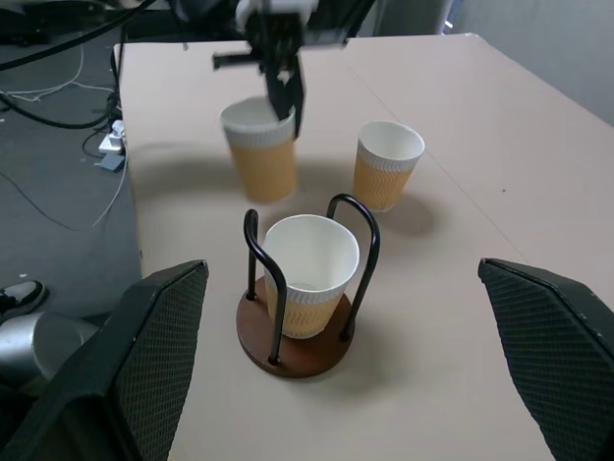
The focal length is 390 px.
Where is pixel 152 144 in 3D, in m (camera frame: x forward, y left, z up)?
(0.491, 0.197, 0.109)

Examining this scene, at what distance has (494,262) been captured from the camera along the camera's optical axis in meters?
0.099

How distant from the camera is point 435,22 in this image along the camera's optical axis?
1132 mm

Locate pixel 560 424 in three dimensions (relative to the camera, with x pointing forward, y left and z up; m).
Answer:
(0.072, -0.047, -0.036)

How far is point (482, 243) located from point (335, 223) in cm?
24.0

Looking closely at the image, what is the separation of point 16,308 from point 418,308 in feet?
3.796

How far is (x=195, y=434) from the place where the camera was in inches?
10.71

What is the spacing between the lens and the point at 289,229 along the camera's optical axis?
293mm

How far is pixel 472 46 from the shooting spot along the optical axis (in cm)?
91.1

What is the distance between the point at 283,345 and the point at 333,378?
49 millimetres

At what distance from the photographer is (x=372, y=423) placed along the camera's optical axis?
11.60 inches

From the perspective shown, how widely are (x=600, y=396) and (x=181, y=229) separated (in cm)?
38.3

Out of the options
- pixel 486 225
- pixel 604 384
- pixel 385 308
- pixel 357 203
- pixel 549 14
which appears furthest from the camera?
pixel 549 14

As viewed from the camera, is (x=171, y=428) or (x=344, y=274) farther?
(x=344, y=274)

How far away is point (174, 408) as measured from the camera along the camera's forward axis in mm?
77

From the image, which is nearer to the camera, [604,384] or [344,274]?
[604,384]

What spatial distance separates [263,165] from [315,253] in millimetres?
101

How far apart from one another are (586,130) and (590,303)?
0.787 m

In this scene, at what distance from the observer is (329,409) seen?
0.976 feet

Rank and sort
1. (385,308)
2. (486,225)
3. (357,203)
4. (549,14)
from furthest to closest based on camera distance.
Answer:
(549,14) → (486,225) → (385,308) → (357,203)

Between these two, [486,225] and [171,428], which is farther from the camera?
[486,225]

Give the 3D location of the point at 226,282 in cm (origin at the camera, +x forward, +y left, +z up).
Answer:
(36.3, 7.6, -4.9)

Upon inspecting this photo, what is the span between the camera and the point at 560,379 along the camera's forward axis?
72mm
